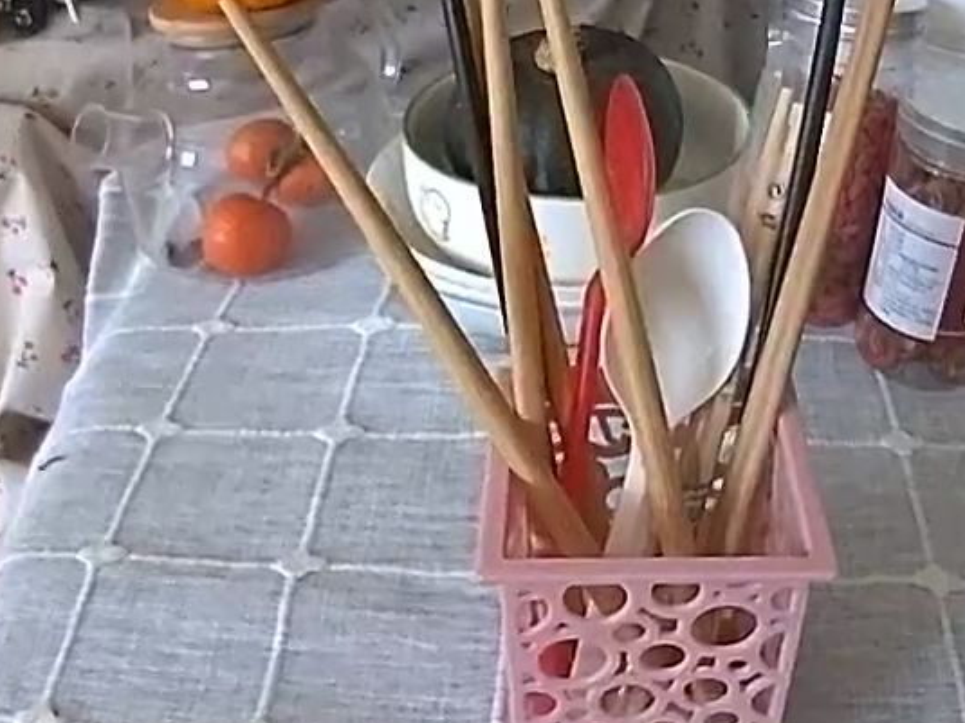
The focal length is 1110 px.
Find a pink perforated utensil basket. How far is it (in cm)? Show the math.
Pixel: (650, 677)
Opposite edges: (502, 649), (807, 603)
Apparent size = sqrt((807 - 502)^2 + (649 - 603)^2) = 308 px
Real size: about 7.1 cm
Distance from the camera = focal length * real size / apparent size = 1110 * 7.1 / 308 = 25.6 cm
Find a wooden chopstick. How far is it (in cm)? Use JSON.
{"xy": [410, 278], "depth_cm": 23.8}
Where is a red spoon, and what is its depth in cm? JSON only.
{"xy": [630, 148], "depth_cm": 25.5}
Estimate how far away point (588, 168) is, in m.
0.242
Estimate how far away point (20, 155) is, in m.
0.526
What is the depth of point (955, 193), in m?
0.388
